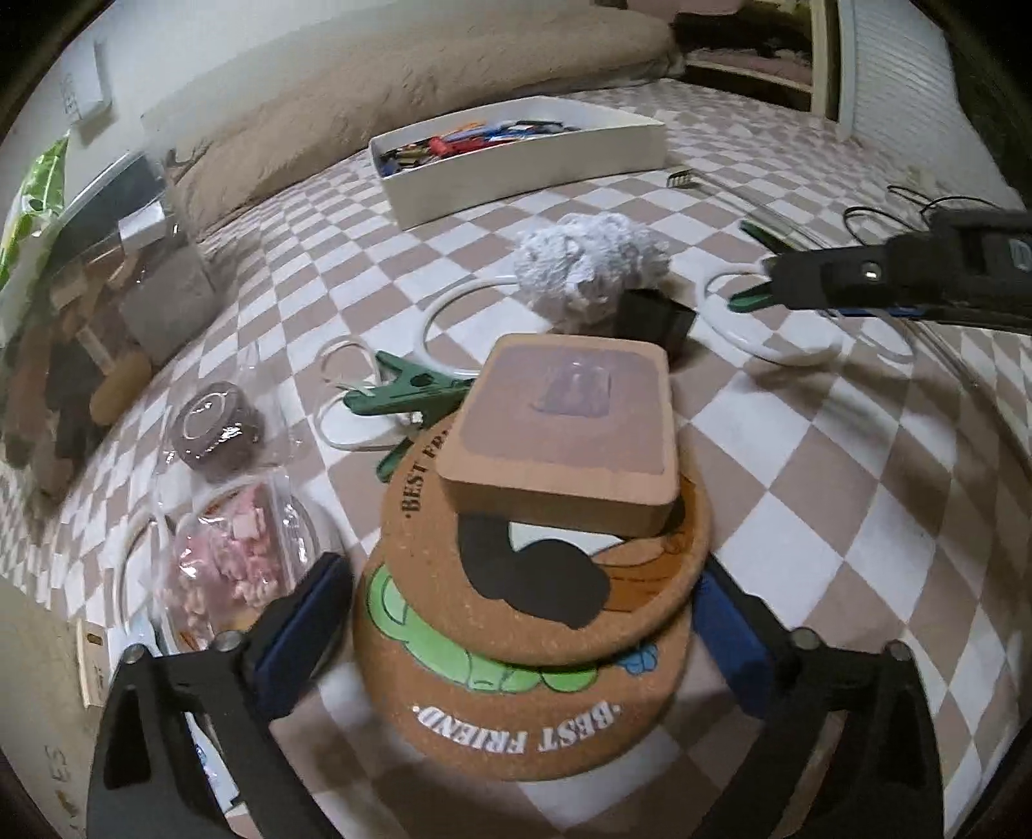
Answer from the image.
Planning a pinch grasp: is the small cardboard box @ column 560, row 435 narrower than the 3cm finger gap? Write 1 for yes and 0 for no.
0
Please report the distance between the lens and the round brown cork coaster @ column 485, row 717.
7.7cm
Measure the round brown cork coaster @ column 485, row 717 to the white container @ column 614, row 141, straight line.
39.2cm
